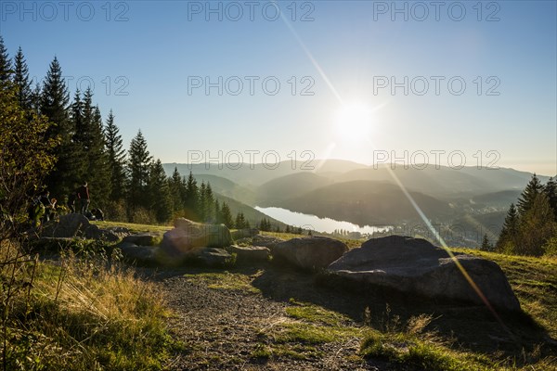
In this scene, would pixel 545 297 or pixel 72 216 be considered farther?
pixel 72 216

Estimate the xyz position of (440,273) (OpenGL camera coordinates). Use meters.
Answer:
(5.53, -3.00, -11.30)

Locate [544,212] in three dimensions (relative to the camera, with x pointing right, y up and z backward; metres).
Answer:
(33.12, -3.41, -41.19)

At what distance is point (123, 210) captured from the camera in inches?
1886

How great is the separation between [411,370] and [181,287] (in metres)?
8.18

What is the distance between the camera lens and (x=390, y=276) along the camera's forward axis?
11727 millimetres

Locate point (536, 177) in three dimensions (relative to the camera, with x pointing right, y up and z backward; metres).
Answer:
(47.96, 1.47, -61.56)

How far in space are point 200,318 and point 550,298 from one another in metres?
12.5

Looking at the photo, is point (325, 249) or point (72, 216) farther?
point (72, 216)

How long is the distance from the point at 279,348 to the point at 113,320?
10.8ft

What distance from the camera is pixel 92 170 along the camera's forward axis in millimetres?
49250

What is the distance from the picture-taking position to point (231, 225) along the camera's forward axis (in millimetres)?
75375

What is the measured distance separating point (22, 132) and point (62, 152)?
133 feet

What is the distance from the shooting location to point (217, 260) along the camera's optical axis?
15422 millimetres

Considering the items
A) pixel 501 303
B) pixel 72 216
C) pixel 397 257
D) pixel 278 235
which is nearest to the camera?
pixel 501 303

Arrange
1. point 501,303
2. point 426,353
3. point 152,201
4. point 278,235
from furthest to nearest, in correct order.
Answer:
point 152,201 > point 278,235 > point 501,303 > point 426,353

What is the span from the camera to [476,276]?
1093cm

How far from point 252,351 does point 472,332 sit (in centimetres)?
629

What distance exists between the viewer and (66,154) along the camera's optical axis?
41.5 m

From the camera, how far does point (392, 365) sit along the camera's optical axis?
20.2 ft

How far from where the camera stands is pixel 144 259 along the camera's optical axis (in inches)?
595

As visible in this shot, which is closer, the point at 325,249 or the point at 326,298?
the point at 326,298

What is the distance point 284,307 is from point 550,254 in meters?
23.6
